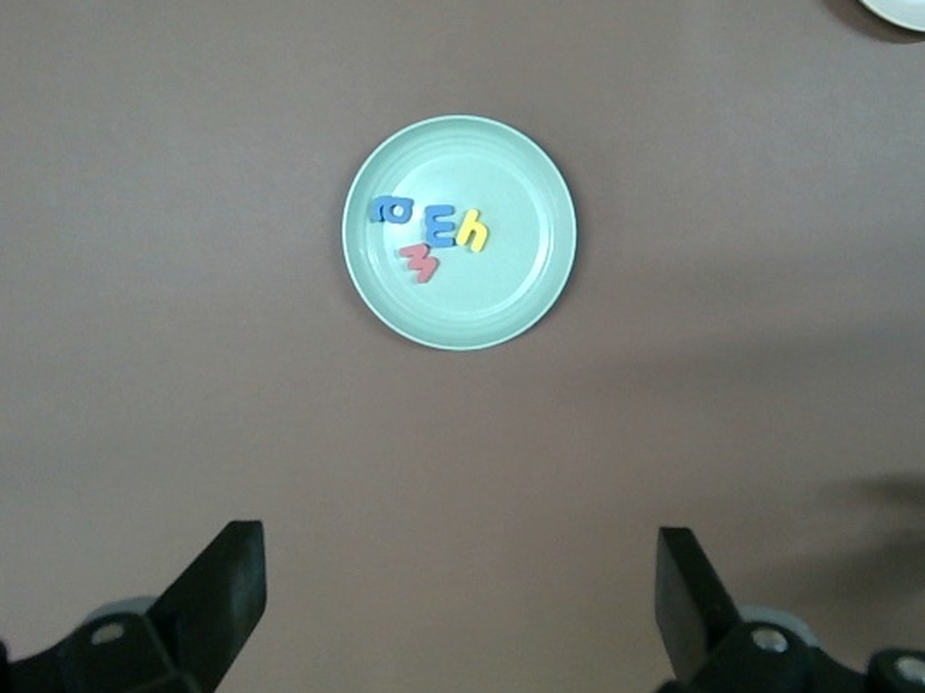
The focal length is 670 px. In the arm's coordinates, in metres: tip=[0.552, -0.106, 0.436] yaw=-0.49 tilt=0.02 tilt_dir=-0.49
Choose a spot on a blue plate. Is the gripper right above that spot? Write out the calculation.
Blue plate: at (454, 275)
Spot straight below the gripper: (481, 336)
Offset right in the picture ≈ -0.022 m
Offset up in the picture ≈ 0.054 m
Picture right, in the arm's axes = (cos(yaw), sin(yaw)) = (cos(-0.49), sin(-0.49)) = (0.882, -0.471)
Picture up, in the arm's axes = (-sin(yaw), cos(yaw)) = (0.471, 0.882)
Move = offset right * picture right + offset up * picture up = -0.022 * (0.882, -0.471) + 0.054 * (0.471, 0.882) = (0.006, 0.058) m
Goal = tip + move = (0.552, -0.106) + (0.006, 0.058) = (0.558, -0.048) m
Distance to move = sqrt(0.006^2 + 0.058^2) = 0.058 m
Lined up (within 0.02 m)? 0.058 >= 0.02, so no
